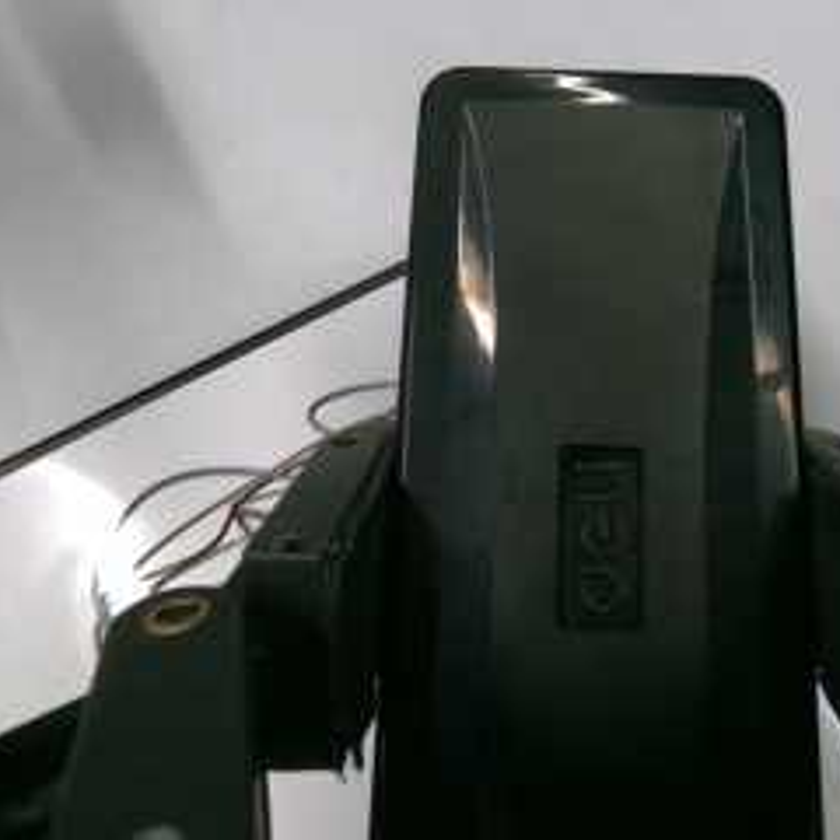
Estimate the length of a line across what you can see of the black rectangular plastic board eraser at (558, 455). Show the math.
Actual span ≈ 4.1 cm
Endpoints: (404, 455), (796, 455)
Apparent span = 796 − 404 = 392 px
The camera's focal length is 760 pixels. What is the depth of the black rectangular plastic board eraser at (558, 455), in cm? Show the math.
Distance = focal length × actual span / apparent span = 760 × 4.1 / 392 = 7.9 cm
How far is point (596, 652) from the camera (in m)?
0.075
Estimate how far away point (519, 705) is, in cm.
7.4
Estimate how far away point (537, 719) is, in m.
0.074
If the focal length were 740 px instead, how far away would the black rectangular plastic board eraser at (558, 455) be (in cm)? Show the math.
Distance = focal length × actual span / apparent span = 740 × 4.1 / 392 = 7.7 cm
